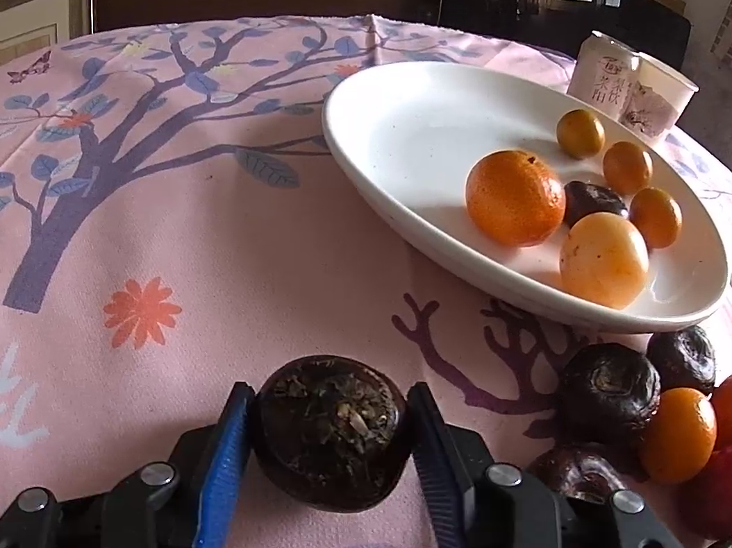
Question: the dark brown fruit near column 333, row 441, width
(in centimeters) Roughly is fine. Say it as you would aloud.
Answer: Four centimetres

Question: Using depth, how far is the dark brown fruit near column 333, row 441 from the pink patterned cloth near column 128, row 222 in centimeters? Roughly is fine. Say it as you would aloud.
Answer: Fifteen centimetres

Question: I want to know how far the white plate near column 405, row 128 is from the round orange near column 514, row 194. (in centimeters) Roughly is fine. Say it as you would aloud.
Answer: Twelve centimetres

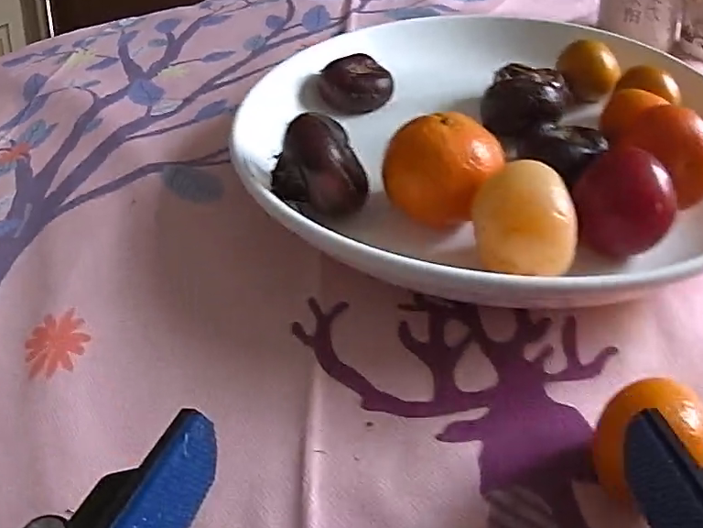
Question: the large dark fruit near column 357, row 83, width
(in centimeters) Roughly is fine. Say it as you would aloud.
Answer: Four centimetres

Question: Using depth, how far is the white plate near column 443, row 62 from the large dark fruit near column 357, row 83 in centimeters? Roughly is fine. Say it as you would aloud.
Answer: Seven centimetres

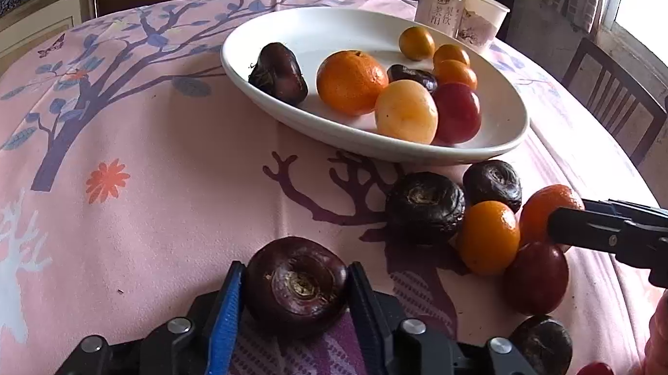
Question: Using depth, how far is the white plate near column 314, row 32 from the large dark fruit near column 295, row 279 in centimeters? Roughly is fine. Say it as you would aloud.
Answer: Twenty-six centimetres

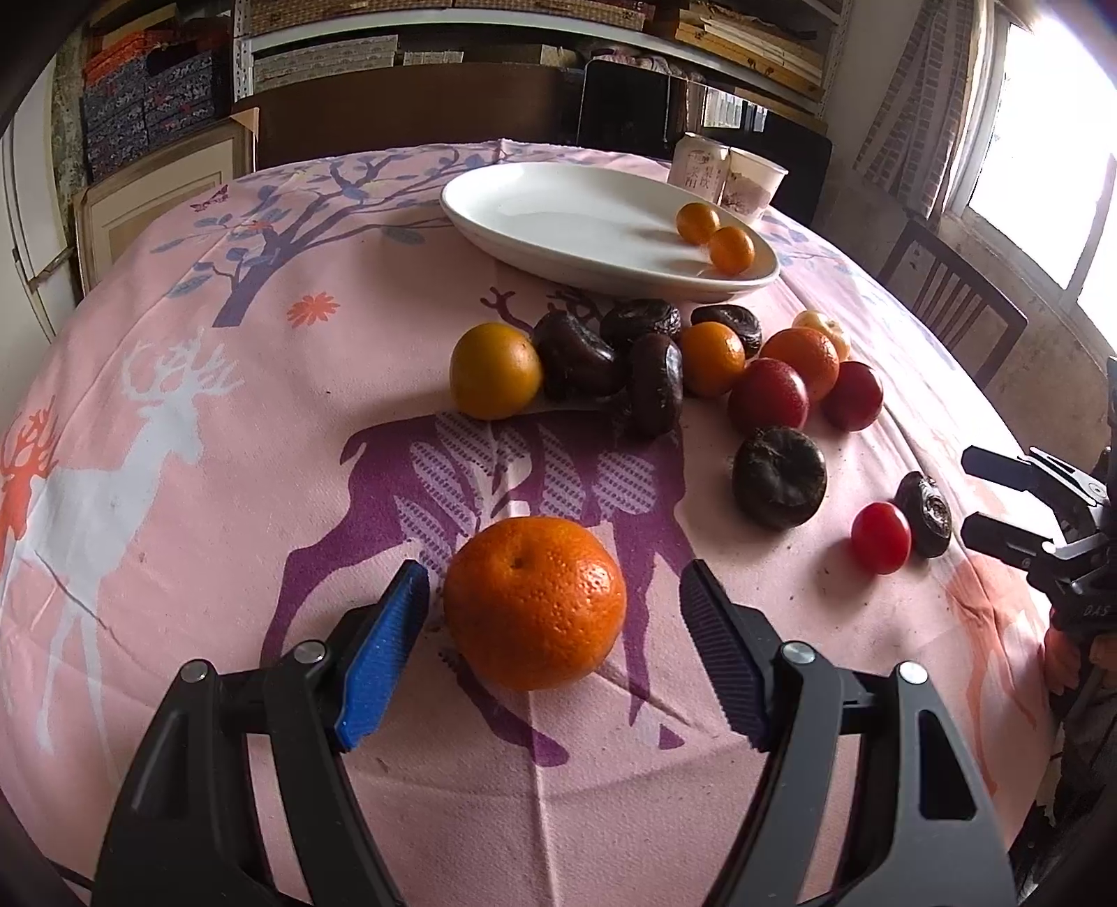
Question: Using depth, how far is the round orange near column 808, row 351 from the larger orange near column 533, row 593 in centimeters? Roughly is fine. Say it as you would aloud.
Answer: Eighteen centimetres

